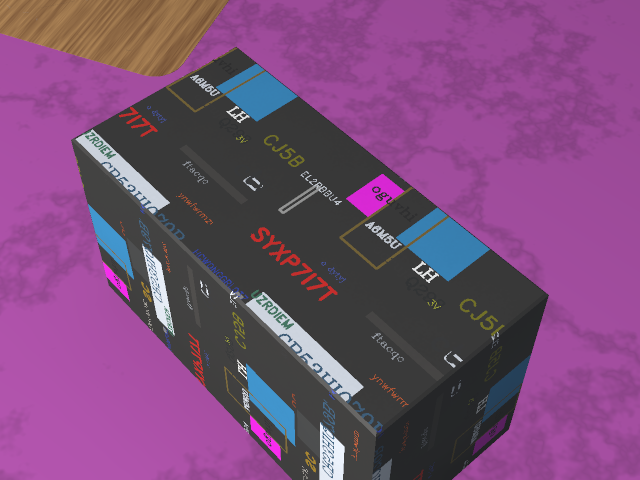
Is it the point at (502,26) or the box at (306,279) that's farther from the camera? the point at (502,26)
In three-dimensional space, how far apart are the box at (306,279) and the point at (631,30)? around 236 mm
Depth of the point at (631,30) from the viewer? around 435 mm
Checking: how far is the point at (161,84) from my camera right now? around 413 mm
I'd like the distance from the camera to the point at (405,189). around 284 mm
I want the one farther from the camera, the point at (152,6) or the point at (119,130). the point at (152,6)
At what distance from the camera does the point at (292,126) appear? around 299 mm
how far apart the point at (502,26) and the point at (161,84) around 143 mm
